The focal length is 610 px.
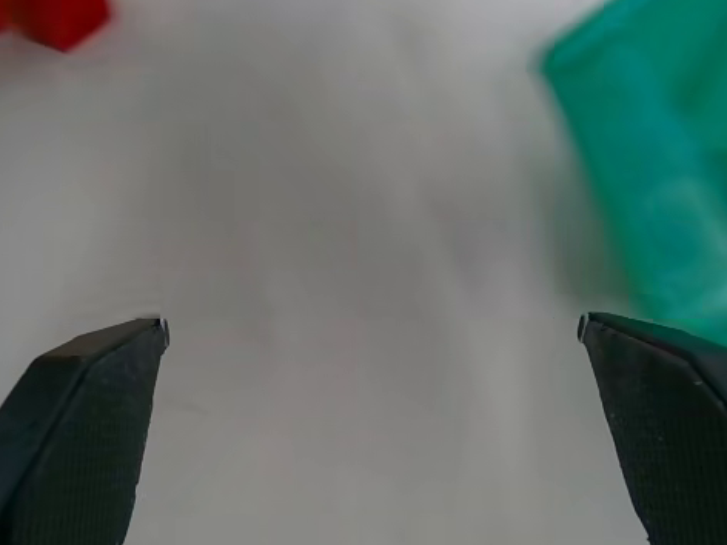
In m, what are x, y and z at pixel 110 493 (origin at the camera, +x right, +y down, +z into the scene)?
(-0.032, 0.028, 0.074)

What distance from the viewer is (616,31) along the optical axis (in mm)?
200

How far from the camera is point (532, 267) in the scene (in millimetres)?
190

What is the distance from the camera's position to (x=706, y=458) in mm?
69

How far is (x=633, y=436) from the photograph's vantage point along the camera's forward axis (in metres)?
0.086

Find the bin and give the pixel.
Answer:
(706, 142)

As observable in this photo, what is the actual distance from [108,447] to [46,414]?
0.52 inches

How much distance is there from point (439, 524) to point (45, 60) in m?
0.217

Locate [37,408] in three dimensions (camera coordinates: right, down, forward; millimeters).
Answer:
(-35, 15, 65)

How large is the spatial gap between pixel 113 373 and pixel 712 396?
0.073 meters

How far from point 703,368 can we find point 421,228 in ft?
0.428

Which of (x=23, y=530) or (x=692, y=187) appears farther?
(x=692, y=187)

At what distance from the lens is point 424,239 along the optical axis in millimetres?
195

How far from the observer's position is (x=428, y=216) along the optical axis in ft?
0.664

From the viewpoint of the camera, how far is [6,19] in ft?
0.742

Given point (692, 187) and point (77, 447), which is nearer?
point (77, 447)

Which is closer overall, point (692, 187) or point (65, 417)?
point (65, 417)

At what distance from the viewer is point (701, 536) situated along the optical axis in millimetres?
69
